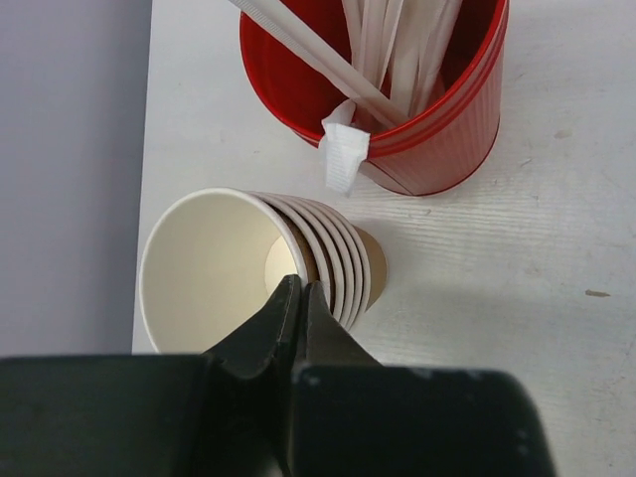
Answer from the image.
Checking the spot at [443, 95] against the spot at [165, 116], the one with less depth is the spot at [443, 95].
The spot at [544, 124] lies at roughly 253 mm from the camera.
Looking through the camera, the spot at [546, 421] is about 249 mm away.
Checking the spot at [483, 341] against the spot at [110, 64], the farther from the camera turns out to be the spot at [110, 64].
The actual distance between the spot at [110, 64] and the spot at [544, 124] is close to 414 mm.
In camera coordinates, the spot at [591, 438] has a depth of 239 mm.
The 3D distance between the spot at [483, 341] and the spot at [443, 95] comes to 191 mm.
